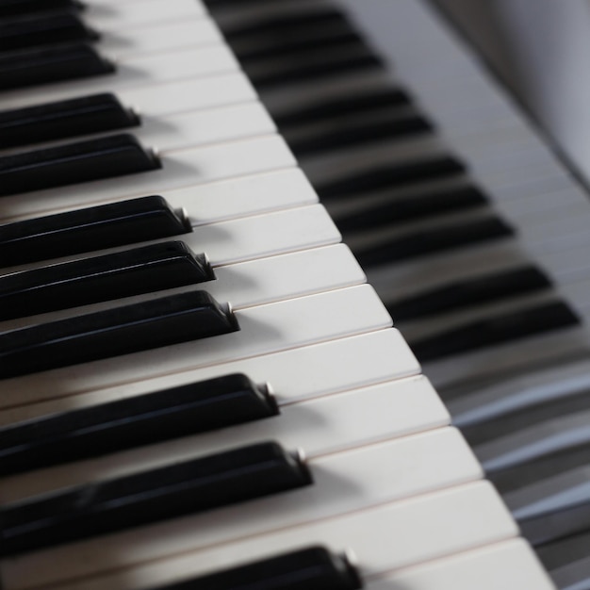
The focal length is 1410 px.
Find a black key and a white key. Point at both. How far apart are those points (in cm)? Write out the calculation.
Black key: pixel (283, 573), depth ≈ 34.8 cm
White key: pixel (352, 531), depth ≈ 36.1 cm
Difference in the image plane ≈ 2.0 cm
Depth difference = 36.1 − 34.8 = 1.3 cm
Distance = √(difference in the image plane² + depth difference²) = √(2.0² + 1.3²) = 2.4 cm
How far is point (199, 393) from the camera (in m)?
0.384
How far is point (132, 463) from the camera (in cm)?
37.7
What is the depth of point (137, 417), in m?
0.380
